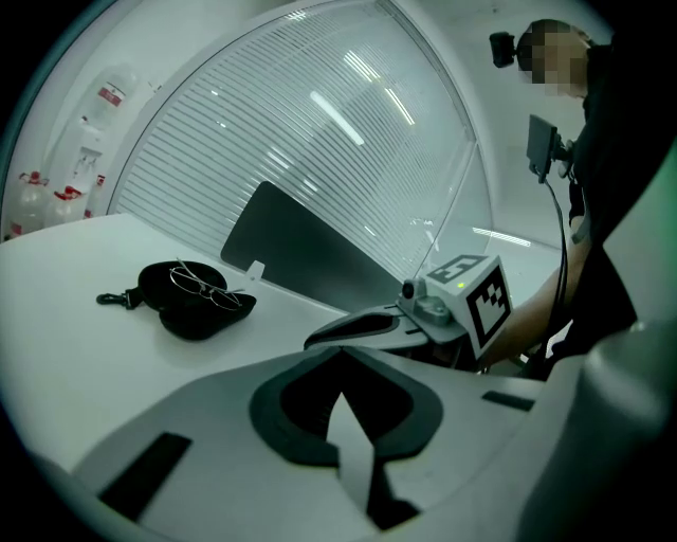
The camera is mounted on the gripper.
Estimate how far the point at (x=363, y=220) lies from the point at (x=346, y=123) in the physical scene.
Roughly 0.35 m.
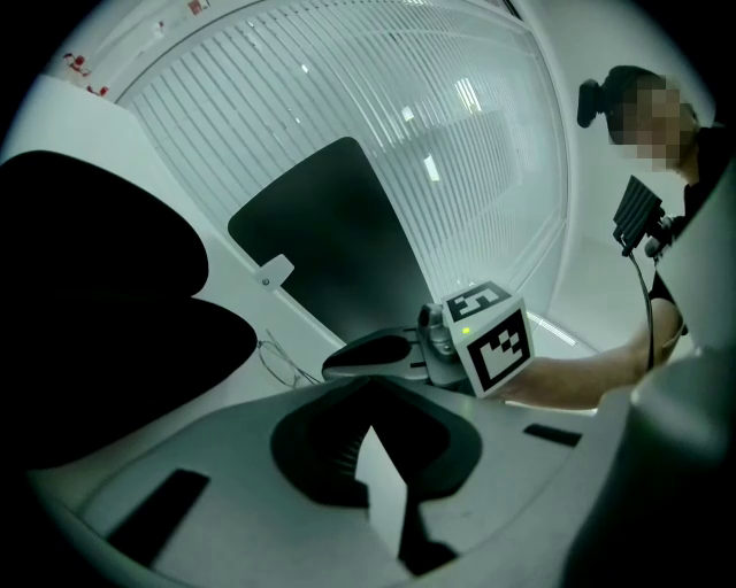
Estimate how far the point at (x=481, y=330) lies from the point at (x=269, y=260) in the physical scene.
Roughly 0.28 m.
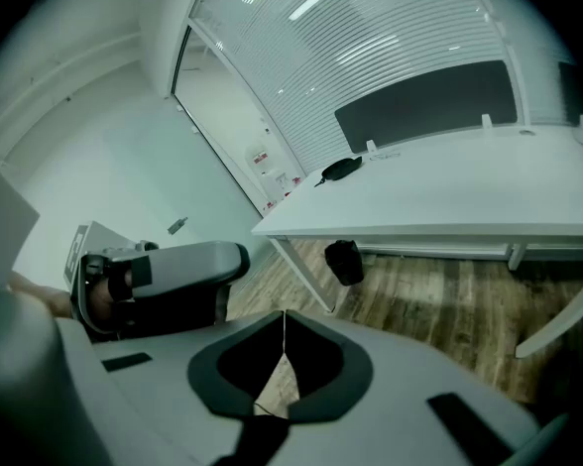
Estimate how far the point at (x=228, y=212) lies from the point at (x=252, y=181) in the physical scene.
Roughly 0.62 m.
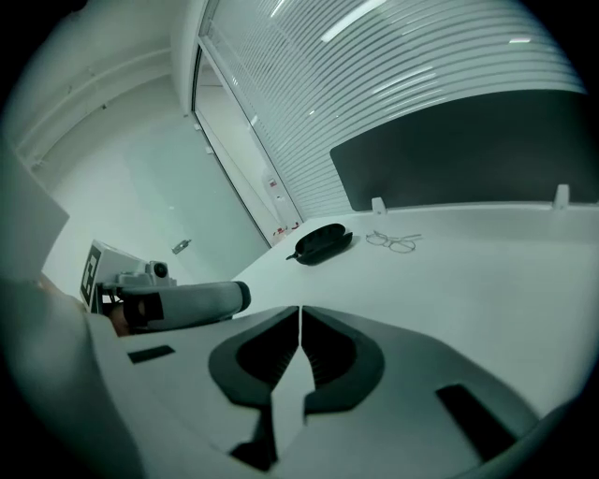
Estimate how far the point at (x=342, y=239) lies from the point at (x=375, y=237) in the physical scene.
Roughly 0.09 m.
